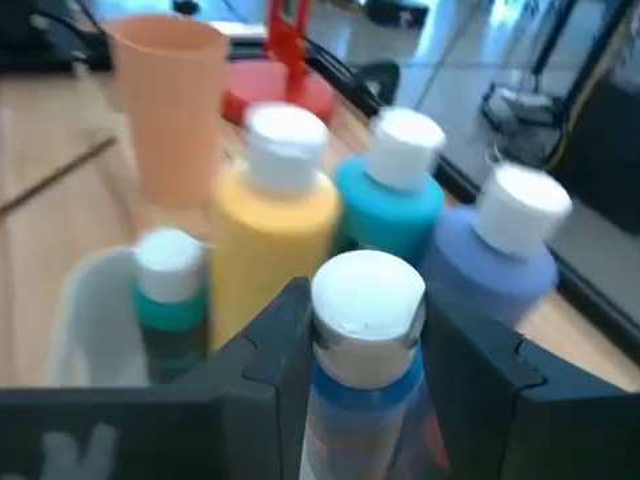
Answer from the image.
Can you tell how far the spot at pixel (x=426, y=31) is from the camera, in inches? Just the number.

157.3

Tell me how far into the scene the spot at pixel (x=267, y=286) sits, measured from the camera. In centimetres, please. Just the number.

16.9

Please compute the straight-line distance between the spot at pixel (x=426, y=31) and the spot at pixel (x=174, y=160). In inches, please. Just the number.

168.0

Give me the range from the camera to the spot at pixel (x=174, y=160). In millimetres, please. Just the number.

332

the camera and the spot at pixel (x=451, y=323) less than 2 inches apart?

No.

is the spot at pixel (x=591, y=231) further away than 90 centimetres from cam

Yes.

